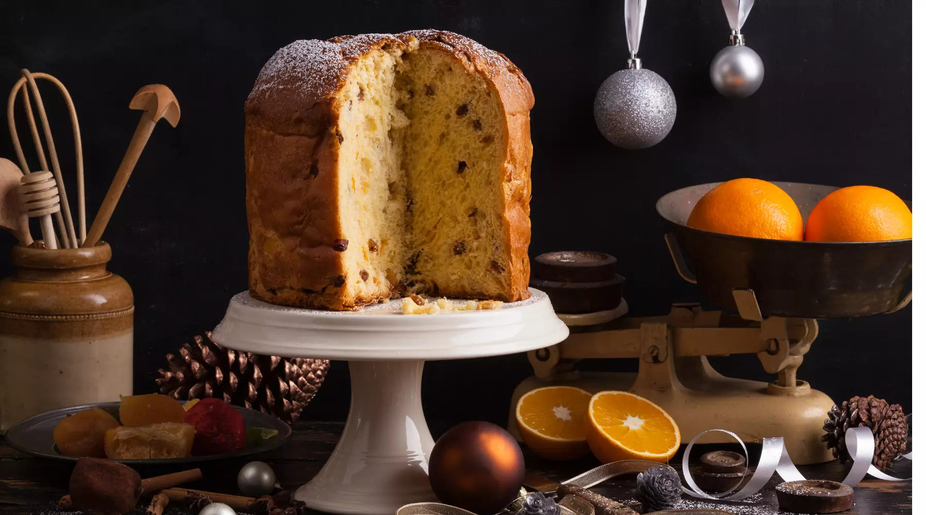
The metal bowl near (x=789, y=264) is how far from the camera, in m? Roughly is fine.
The metal bowl near (x=789, y=264) sits about 0.86 m away.

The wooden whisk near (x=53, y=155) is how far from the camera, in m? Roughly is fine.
The wooden whisk near (x=53, y=155) sits about 0.97 m away.

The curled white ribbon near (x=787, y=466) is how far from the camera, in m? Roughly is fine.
The curled white ribbon near (x=787, y=466) sits about 0.86 m away.

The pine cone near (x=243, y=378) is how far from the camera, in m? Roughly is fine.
The pine cone near (x=243, y=378) sits about 0.98 m away.

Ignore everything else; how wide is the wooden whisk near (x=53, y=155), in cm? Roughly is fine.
Roughly 4 cm.

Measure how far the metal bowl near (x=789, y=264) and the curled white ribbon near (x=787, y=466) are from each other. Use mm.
It comes to 127 mm.

